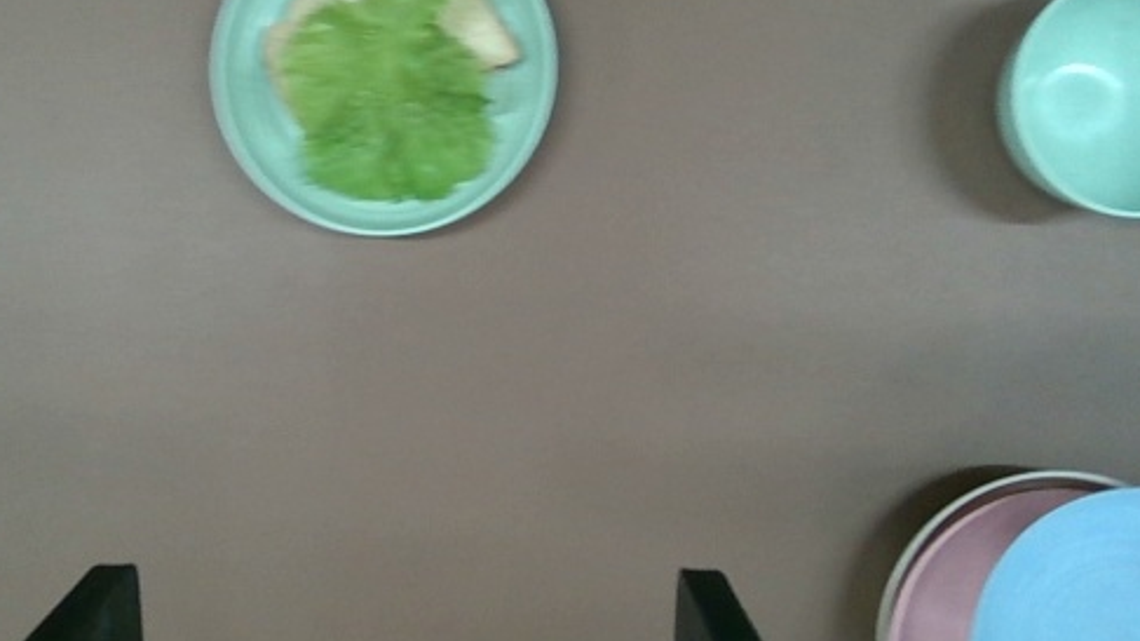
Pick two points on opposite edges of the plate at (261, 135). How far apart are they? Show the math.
Actual span ≈ 20.6 cm
Opposite edges: (209, 66), (557, 66)
Span in the image = 557 − 209 = 348 px
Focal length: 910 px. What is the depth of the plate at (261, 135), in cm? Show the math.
Depth = focal length × actual span / span in the image = 910 × 20.6 / 348 = 53.9 cm
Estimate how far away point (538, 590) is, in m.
0.554
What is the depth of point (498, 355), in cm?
55.5
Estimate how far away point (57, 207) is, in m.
0.566
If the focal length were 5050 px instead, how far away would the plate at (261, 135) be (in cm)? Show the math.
Depth = focal length × actual span / span in the image = 5050 × 20.6 / 348 = 298.9 cm
